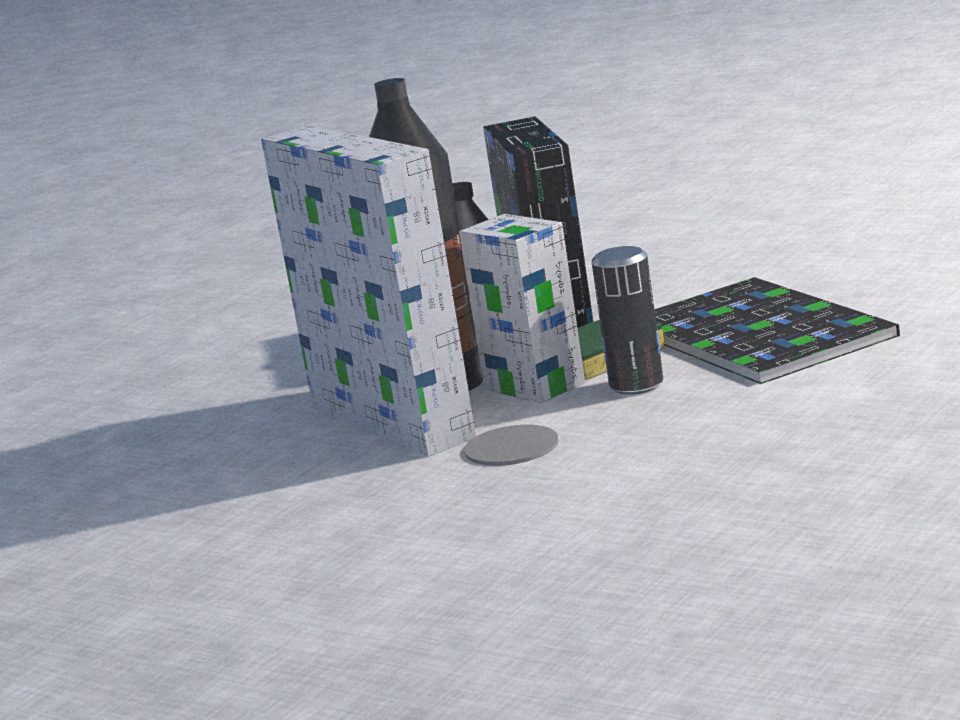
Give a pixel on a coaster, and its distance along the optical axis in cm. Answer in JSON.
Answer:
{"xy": [511, 445], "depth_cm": 186.9}

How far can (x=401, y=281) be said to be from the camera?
1.831 metres

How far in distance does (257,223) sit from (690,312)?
861mm

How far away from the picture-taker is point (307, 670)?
59.80 inches

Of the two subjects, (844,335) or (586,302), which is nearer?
(844,335)

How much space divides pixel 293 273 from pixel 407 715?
2.203 feet

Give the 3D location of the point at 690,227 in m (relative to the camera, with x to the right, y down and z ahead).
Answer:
(0.252, -0.158, 2.456)

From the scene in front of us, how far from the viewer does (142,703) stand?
1510 mm

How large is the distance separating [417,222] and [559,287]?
0.195 meters

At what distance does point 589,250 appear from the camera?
243.0 cm

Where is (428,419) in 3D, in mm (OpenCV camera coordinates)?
(-47, 54, 1877)

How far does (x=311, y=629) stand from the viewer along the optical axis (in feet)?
5.193

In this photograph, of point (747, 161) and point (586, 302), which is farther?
point (747, 161)

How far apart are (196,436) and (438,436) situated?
28.3 centimetres

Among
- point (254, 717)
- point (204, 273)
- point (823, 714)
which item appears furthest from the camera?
point (204, 273)

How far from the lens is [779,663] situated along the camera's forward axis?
55.90 inches

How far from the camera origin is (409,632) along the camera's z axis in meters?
1.552

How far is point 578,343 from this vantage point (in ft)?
6.533
